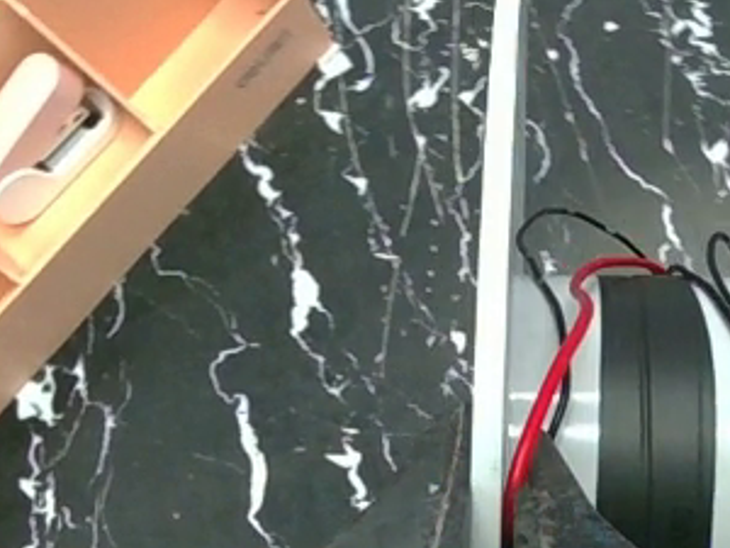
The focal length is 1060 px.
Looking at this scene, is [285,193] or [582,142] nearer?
[582,142]

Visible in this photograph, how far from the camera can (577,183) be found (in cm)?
41.2

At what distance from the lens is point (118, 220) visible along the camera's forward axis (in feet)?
1.456

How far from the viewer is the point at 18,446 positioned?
45.4 centimetres

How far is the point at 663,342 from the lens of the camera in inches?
6.73

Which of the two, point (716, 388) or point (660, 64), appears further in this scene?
point (660, 64)

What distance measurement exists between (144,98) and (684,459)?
1.239ft

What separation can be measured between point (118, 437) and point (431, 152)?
0.172 metres

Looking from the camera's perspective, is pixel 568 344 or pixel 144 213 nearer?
pixel 568 344

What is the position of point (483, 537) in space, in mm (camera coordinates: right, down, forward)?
(12, 27, 107)

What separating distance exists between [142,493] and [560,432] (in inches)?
11.59

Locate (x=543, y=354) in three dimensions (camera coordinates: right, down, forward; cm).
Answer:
(3.0, 1.3, 17.0)

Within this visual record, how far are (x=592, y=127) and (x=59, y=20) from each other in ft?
0.713

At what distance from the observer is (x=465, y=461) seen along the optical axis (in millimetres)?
120

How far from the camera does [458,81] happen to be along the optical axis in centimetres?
44.7

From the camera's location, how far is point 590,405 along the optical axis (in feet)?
0.546

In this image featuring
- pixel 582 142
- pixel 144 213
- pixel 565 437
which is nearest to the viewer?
pixel 565 437

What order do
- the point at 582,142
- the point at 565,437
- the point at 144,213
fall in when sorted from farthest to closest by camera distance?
the point at 144,213, the point at 582,142, the point at 565,437

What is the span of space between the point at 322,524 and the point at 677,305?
250 millimetres

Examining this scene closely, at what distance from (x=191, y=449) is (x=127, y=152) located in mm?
127

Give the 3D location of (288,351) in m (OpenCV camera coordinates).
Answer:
(-0.029, 0.031, 0.428)

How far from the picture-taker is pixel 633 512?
162mm

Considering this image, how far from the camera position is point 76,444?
17.55 inches
